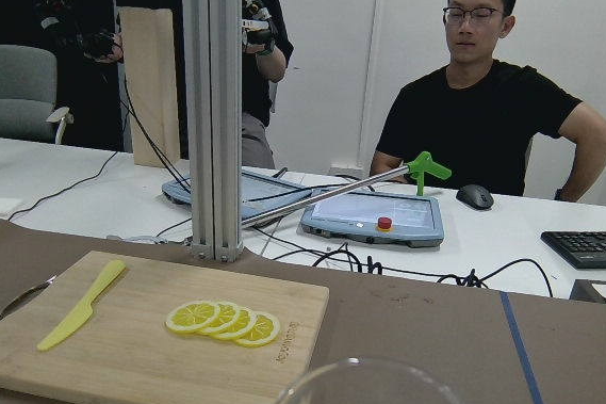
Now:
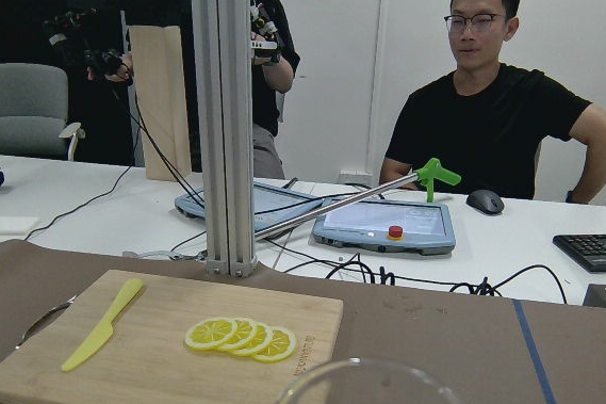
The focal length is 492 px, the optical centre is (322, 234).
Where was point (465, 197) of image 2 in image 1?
[455, 192]
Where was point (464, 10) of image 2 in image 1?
[464, 2]
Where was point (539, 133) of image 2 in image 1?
[530, 130]
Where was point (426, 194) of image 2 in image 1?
[416, 188]
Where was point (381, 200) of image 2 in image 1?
[371, 192]
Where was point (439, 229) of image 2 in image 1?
[428, 222]
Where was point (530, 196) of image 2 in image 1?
[520, 193]
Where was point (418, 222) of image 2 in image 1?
[407, 214]
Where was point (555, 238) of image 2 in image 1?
[543, 234]
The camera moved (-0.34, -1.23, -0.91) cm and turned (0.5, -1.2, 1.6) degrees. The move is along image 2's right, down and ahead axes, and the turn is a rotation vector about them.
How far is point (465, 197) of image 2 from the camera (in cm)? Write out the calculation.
Match in image 1: (455, 192)
Lens distortion: small
Corrected for the turn = (455, 192) rotated by (-0.5, 1.2, -1.6) degrees = (465, 192)
Parallax in y = 192 - 197 = -5 px, too small to triangulate
Estimated depth ~ 131.8 cm
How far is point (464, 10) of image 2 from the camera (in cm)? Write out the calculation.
Match in image 1: (464, 2)
Lens distortion: small
Corrected for the turn = (464, 2) rotated by (-0.5, 1.2, -1.6) degrees = (468, 2)
Parallax in y = 2 - 10 = -8 px, too small to triangulate
Estimated depth ~ 134.5 cm
